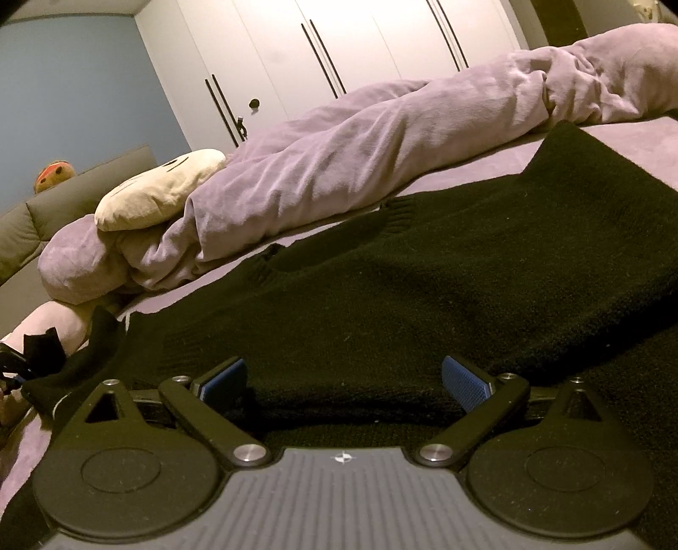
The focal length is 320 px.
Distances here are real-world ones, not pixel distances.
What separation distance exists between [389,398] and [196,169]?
0.561m

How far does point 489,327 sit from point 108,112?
90.77 inches

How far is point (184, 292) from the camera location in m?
0.472

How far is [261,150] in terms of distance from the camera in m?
0.740

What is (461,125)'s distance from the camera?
1.279 ft

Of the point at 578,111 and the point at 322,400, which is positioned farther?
the point at 578,111

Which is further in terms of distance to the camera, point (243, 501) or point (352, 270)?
point (352, 270)

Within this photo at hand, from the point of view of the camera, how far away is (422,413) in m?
0.117

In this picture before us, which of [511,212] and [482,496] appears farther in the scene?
[511,212]

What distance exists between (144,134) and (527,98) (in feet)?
7.323

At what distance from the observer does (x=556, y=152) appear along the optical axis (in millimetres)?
197

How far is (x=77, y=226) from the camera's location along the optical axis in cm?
52.9

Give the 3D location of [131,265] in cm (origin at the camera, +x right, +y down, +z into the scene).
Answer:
(-43.4, -4.2, 54.3)

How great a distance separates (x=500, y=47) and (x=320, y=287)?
2113 millimetres

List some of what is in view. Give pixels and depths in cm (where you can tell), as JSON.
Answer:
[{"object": "lilac bed sheet", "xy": [627, 136]}, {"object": "black knitted sweater", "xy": [424, 275], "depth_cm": 17.2}, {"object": "rolled lilac blanket", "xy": [360, 161], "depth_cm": 42.9}, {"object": "cream cushion", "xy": [161, 191], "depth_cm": 48.6}]

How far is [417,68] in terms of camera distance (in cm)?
156.6

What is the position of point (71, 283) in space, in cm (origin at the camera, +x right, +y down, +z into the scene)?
(-56.2, -0.6, 47.5)

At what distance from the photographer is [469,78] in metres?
0.394
